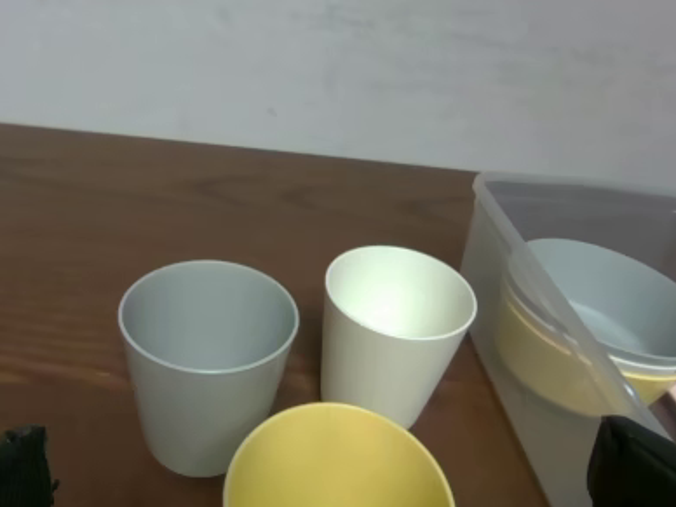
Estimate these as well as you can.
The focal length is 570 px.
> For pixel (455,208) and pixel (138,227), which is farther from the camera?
Pixel (455,208)
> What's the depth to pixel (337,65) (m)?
0.555 m
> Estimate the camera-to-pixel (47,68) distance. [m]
0.533 m
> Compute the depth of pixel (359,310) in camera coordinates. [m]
0.324 m
